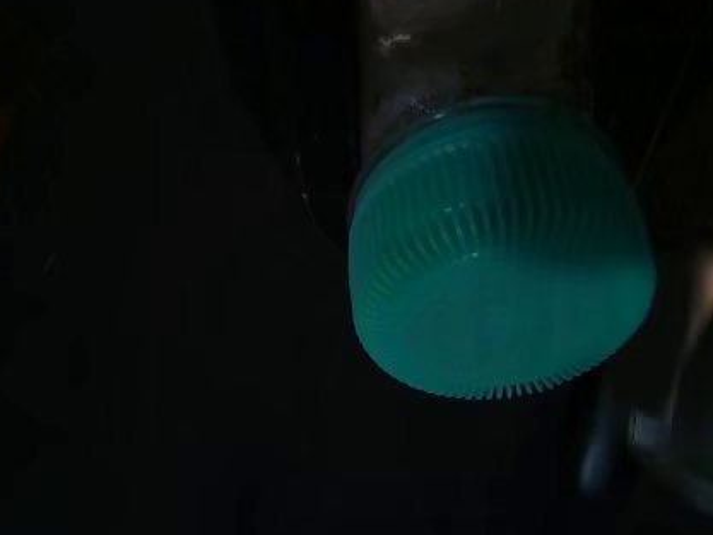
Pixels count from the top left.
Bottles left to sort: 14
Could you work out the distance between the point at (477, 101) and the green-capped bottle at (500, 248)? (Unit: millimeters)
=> 15 mm
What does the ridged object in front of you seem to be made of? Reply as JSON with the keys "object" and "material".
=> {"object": "ridged cap", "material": "plastic"}
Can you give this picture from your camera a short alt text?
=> A teal ridged cap on a clear container stands out against a very dark background.
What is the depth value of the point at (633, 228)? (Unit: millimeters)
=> 66 mm
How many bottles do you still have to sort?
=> 14 bottles
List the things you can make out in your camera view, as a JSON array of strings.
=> ["teal ridged cap", "clear container under the cap", "blurry shiny object at the right edge"]
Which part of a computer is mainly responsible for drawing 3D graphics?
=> The graphics card (GPU)
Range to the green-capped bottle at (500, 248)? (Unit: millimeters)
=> 61 mm
